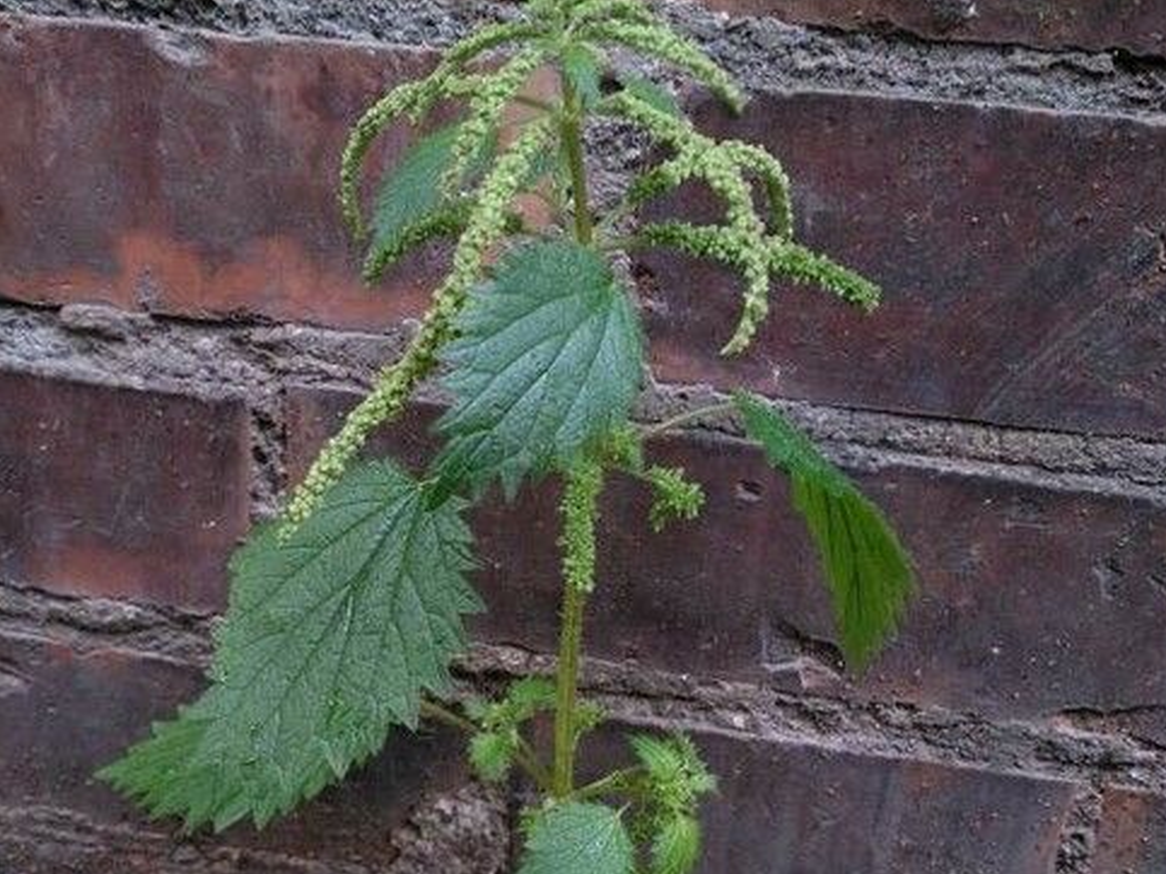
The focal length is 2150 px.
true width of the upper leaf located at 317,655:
0.058 meters
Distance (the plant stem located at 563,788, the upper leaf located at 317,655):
0.097 meters
